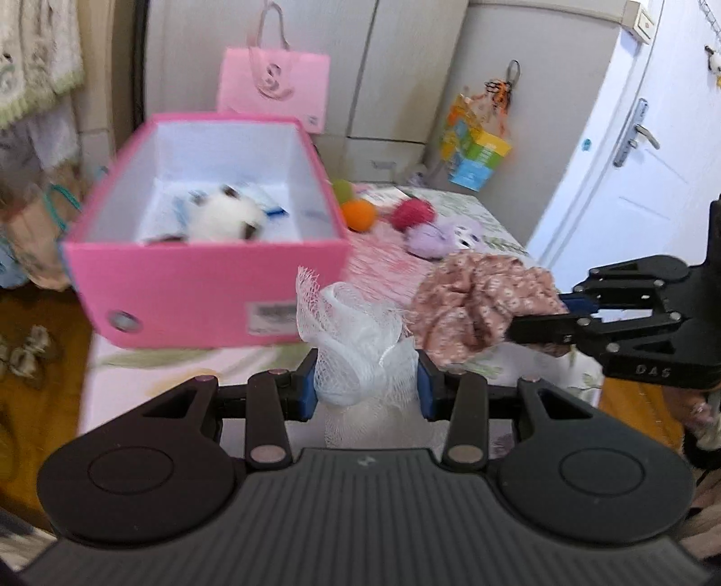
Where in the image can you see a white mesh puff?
[361, 343]

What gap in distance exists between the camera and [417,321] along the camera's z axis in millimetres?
246

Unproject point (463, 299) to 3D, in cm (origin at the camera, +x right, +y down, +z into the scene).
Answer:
(7.0, 1.4, 23.0)

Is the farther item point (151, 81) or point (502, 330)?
point (151, 81)

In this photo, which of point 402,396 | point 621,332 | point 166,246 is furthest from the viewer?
point 166,246

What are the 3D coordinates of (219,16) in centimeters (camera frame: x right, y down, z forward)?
(-42.0, -75.7, 68.4)

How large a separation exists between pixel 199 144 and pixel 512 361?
0.470 metres

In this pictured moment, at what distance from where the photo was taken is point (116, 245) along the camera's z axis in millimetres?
169

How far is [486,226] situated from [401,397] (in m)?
0.481

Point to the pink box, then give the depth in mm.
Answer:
[203, 289], 212 mm

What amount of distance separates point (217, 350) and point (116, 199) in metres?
0.174

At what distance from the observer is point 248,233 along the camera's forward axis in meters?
0.298

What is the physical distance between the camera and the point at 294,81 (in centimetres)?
83.5

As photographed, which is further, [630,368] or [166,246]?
[166,246]

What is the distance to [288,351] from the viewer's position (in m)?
0.277

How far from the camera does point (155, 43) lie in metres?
0.653

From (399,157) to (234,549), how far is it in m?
1.375

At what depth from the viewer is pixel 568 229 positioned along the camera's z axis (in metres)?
0.848

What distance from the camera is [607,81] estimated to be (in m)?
0.536
